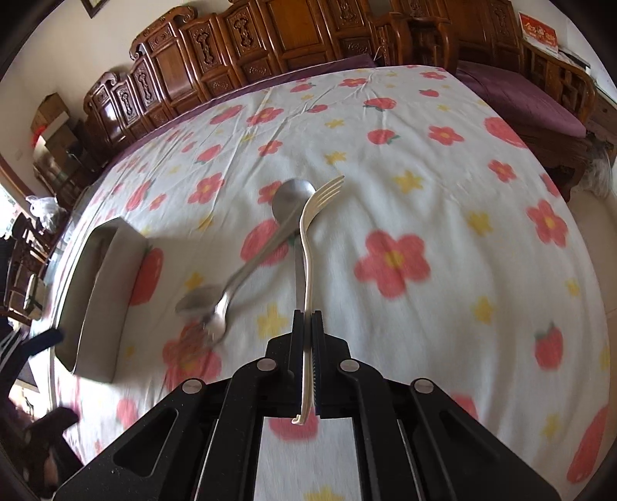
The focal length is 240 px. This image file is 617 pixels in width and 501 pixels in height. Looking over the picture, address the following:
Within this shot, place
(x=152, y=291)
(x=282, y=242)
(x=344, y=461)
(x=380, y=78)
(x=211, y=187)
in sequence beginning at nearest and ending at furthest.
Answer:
(x=344, y=461)
(x=282, y=242)
(x=152, y=291)
(x=211, y=187)
(x=380, y=78)

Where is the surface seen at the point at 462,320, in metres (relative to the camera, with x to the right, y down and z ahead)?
(0.101, 0.039, 0.128)

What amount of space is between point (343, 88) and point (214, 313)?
411mm

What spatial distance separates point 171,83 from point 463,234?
151.4 cm

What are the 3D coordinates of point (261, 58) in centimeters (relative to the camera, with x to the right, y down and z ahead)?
(-21.8, -95.5, 80.8)

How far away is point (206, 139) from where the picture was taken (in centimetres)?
37.5

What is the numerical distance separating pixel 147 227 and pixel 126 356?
18.4 centimetres

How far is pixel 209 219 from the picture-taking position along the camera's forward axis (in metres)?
0.24

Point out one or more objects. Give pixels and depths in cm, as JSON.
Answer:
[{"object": "cream plastic fork", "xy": [307, 257], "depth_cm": 17.2}]

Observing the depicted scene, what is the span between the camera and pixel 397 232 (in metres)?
0.17

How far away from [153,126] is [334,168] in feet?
5.04

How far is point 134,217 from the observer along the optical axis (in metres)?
0.32

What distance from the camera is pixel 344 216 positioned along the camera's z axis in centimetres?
19.5

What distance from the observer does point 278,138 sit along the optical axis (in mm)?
292

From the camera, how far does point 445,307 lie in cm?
13.6

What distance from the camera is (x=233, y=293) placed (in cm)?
18.8

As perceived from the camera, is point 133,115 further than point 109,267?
Yes

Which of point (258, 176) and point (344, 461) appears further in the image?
point (258, 176)
